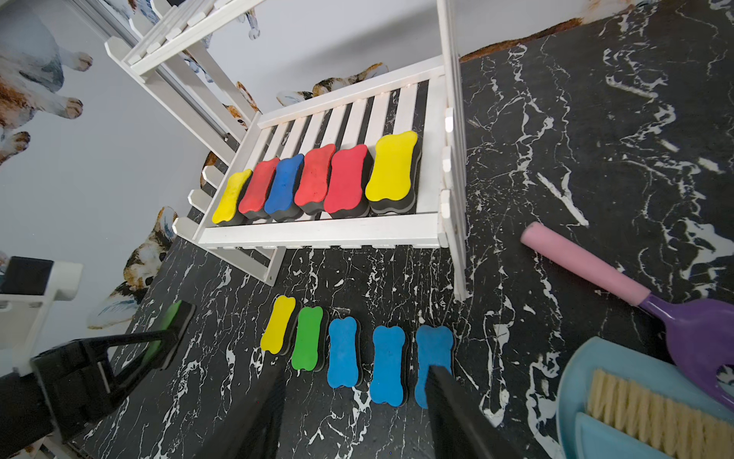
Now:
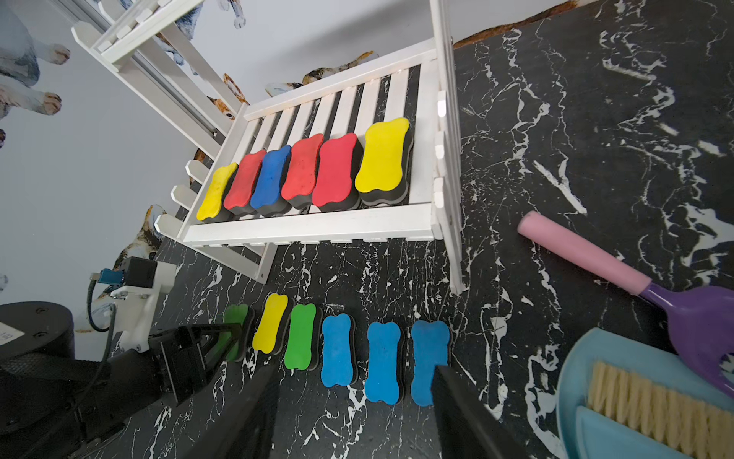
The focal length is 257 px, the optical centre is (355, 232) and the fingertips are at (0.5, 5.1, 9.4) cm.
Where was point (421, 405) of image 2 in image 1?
[424, 408]
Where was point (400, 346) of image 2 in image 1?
[404, 350]
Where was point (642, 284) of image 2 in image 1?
[642, 295]
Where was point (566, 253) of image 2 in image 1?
[568, 264]
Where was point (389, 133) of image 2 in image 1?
[398, 146]
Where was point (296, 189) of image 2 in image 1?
[309, 196]
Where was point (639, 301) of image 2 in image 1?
[639, 312]
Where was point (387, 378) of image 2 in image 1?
[392, 380]
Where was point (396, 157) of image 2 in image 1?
[405, 168]
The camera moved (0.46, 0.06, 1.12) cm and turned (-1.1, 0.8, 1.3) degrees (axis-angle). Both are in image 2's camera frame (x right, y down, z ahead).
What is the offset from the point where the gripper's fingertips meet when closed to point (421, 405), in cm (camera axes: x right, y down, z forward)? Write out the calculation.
In image 1: (424, 408)
Lens distortion: small
Without the rotation = (424, 408) rotated by (1.1, -0.8, -1.3) degrees = (423, 399)
Shift in y = 399 - 405 = -6 px, too small to triangulate
Depth: about 23.7 cm
Right of the camera: about 6.0 cm
Down from the camera: about 14.9 cm
From the fingertips = (right, down, depth) - fingertips = (6.0, 14.9, 23.7) - (0.5, 5.1, 9.4) = (5.5, 9.8, 14.3) cm
Between the fingers? no
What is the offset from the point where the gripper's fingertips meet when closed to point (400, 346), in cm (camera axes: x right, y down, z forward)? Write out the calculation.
In image 1: (404, 350)
Lens distortion: small
Without the rotation = (404, 350) rotated by (1.1, -0.8, -1.3) degrees = (402, 343)
Shift in y = 343 - 346 = -3 px, too small to triangulate
Depth: about 27.2 cm
Right of the camera: about 4.7 cm
Down from the camera: about 11.2 cm
From the fingertips = (right, down, depth) - fingertips = (4.7, 11.2, 27.2) - (0.5, 5.1, 9.4) = (4.2, 6.1, 17.8) cm
Between the fingers? no
